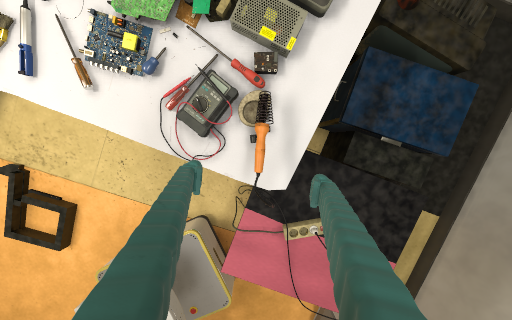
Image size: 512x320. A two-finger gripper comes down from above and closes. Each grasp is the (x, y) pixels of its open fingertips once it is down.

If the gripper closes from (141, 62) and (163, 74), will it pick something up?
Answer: Yes

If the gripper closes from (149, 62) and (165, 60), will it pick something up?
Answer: No

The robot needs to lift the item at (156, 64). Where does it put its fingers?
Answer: [[145, 58], [164, 70]]

